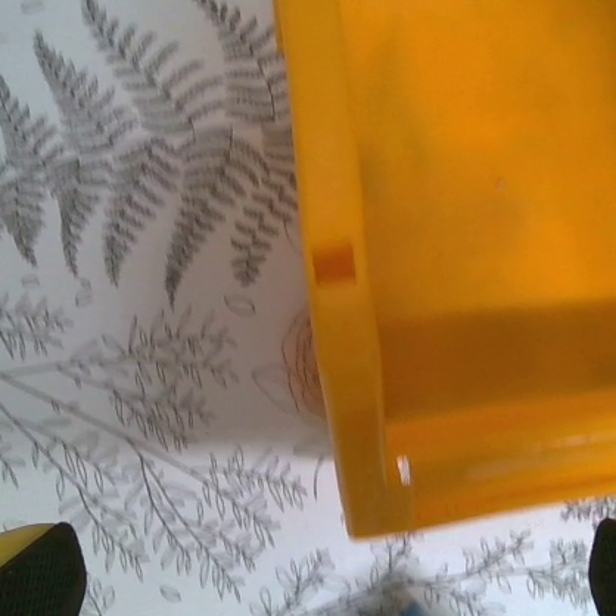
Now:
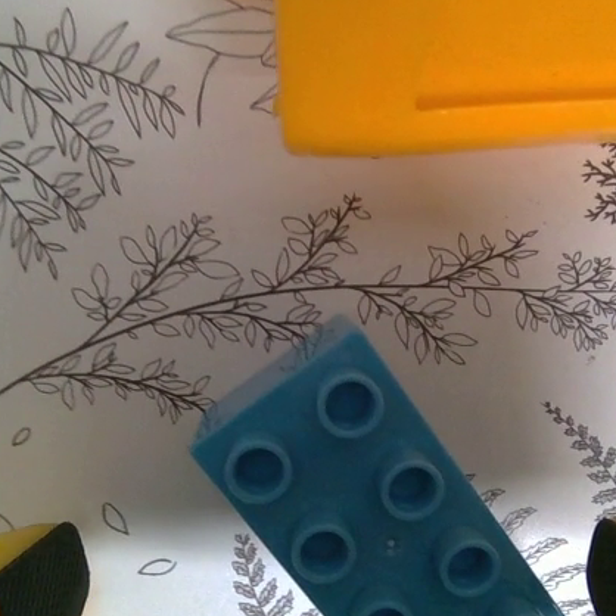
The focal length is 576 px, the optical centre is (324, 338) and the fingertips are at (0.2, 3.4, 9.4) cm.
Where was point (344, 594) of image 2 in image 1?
out of view
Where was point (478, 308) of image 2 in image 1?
[502, 588]
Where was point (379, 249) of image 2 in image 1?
[432, 557]
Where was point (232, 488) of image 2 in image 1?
out of view
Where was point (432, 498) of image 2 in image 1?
out of view
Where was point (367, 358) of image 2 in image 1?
out of view
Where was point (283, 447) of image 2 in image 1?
out of view
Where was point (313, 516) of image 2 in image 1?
out of view
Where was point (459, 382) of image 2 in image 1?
out of view
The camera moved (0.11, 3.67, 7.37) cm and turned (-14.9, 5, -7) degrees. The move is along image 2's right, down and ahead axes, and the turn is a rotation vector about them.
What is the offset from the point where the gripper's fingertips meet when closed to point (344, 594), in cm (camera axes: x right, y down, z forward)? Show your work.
Match in image 1: out of view, so can't triangulate
Estimated depth ≈ 9.0 cm
Right of the camera = (x − centre x) × depth ÷ focal length = (344 − 324) × 9.0 ÷ 576 = 0.3 cm
Down from the camera = (y − centre y) × depth ÷ focal length = (594 − 338) × 9.0 ÷ 576 = 4.0 cm
Offset = (right, down, depth) − fingertips = (0.3, 4.0, 9.0) − (0.2, 3.4, 9.4) = (0.1, 0.6, -0.4) cm
Would the fingertips close on that exact spot? yes
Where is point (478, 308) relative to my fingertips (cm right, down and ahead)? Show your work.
Match in image 1: (502, 588)
Lens distortion: small
With the camera's turn undone = (502, 588) rotated by (14.9, -5, 7) degrees = (417, 436)
Disparity in y = 436 − 308 = 128 px
Pixels from centre = 436 − 338 = 98 px
Depth = (focal length × move down − pixels from centre × move ahead) ÷ disparity = (576 × 3.67 − 98 × 7.37) ÷ 128 = (2113.92 − 722.26) ÷ 128 = 1391.66 ÷ 128 = 10.9 cm
Right of the camera = (x − centre x) × depth ÷ focal length = (478 − 324) × 10.9 ÷ 576 = 2.9 cm
Down from the camera = (y − centre y) × depth ÷ focal length = (308 − 338) × 10.9 ÷ 576 = -0.6 cm
Offset = (right, down, depth) − fingertips = (2.9, -0.6, 10.9) − (0.2, 3.4, 9.4) = (2.7, -4.0, 1.5) cm
Would the fingertips close on that exact spot? no
